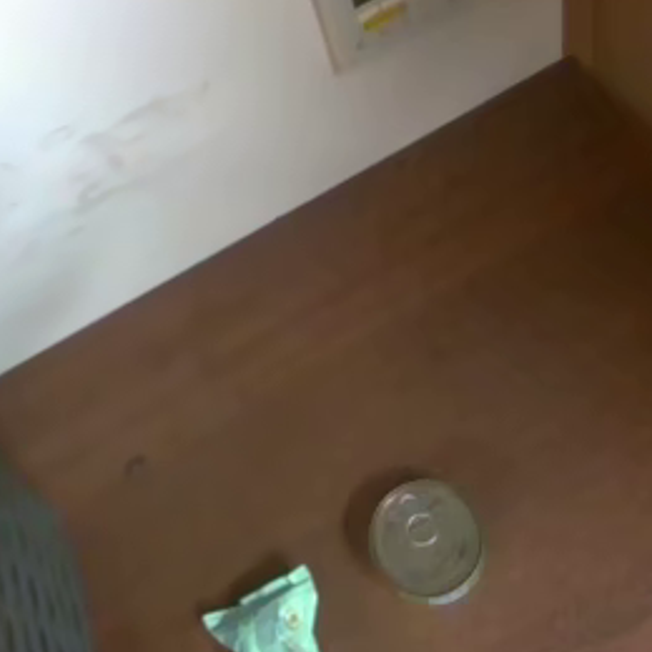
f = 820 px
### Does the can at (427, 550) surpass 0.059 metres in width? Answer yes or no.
Yes

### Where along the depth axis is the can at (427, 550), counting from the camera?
20.9 inches or so.

